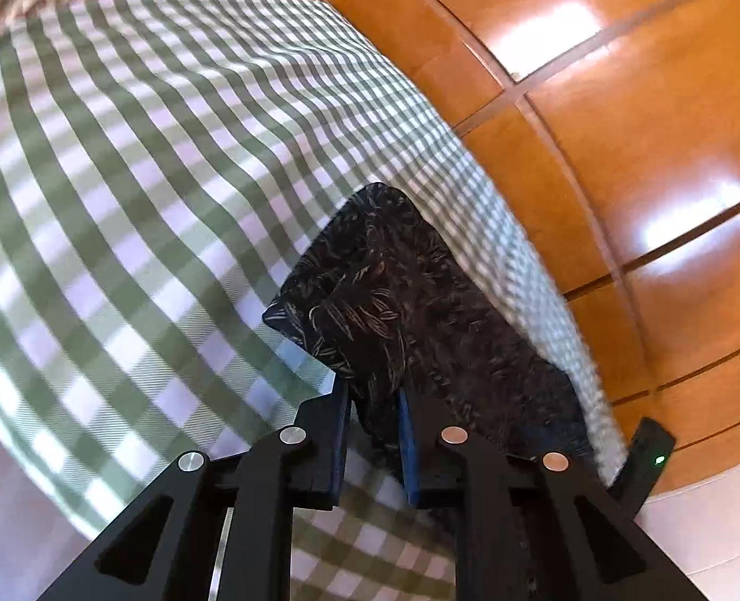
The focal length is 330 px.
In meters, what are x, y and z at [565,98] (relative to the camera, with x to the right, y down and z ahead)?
(0.313, -0.324, 0.393)

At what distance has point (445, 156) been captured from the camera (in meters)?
0.400

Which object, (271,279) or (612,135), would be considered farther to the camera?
(612,135)

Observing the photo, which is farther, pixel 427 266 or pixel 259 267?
pixel 427 266

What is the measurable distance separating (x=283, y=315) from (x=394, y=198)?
0.463 ft

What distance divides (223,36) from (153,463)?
305 mm

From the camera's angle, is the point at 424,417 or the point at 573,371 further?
the point at 573,371

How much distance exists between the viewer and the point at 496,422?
233 millimetres

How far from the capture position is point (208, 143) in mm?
157

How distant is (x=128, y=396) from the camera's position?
0.094 metres

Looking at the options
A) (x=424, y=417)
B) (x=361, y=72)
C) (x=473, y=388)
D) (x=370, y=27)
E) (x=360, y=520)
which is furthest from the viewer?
(x=370, y=27)

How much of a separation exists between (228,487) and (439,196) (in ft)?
1.115

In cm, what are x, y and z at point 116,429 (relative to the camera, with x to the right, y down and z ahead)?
(-9.0, 4.6, 8.6)

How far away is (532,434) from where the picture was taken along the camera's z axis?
267 millimetres

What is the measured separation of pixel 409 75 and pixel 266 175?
0.453 metres

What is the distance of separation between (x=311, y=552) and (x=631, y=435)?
1.027 meters

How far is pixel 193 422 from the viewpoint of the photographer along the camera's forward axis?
0.357 ft

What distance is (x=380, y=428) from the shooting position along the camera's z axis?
0.127 metres

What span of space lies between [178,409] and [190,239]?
2.91 inches

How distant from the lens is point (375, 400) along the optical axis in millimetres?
122

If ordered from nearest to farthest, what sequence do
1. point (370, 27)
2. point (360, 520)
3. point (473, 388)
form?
1. point (360, 520)
2. point (473, 388)
3. point (370, 27)

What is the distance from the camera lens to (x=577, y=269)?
548 mm

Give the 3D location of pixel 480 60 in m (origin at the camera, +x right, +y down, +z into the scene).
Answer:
(0.179, -0.390, 0.417)
